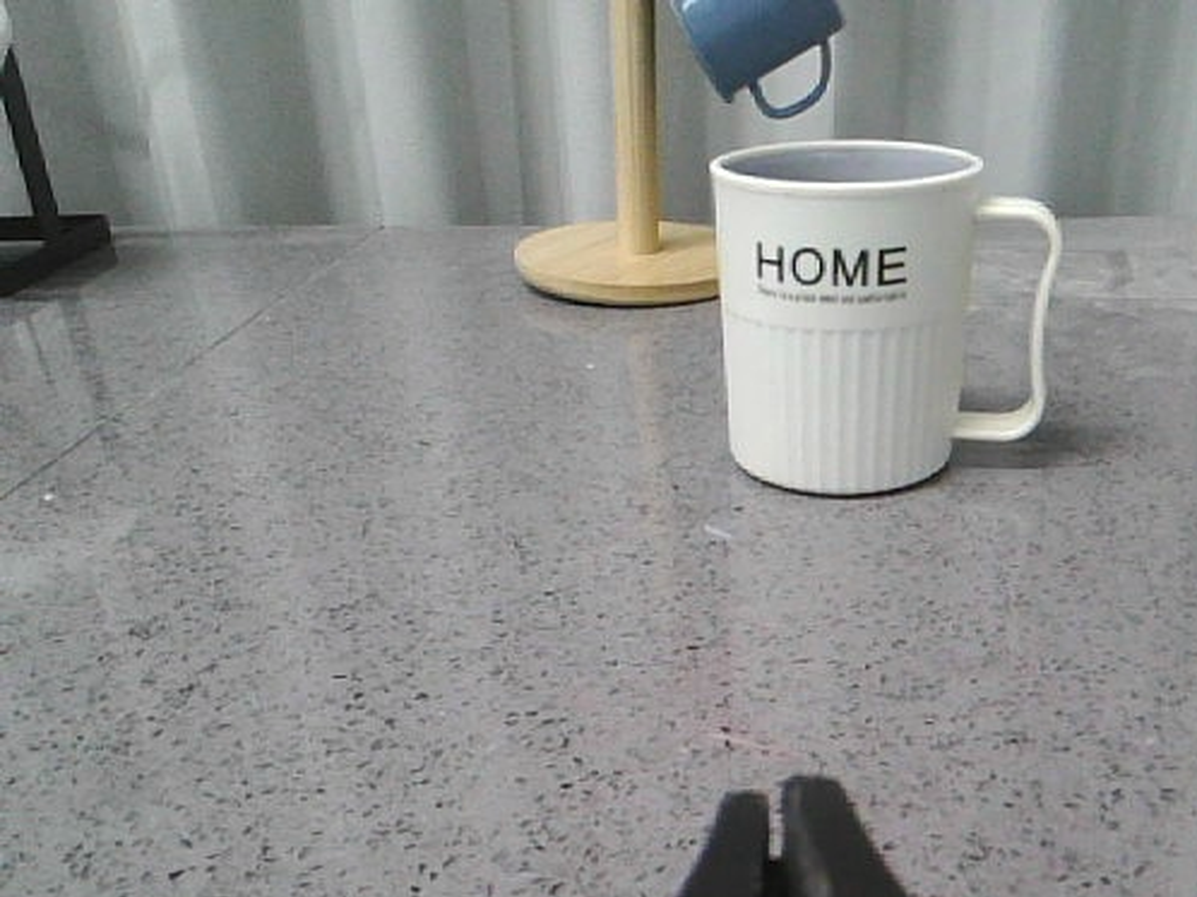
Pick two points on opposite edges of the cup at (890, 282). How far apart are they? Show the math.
Physical size ≈ 11.8 cm
Endpoints: (881, 141), (905, 486)
Size in pixels = √((905 − 881)² + (486 − 141)²) = 346 px
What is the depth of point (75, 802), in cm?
25.1
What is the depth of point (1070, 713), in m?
0.28
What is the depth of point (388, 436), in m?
0.43
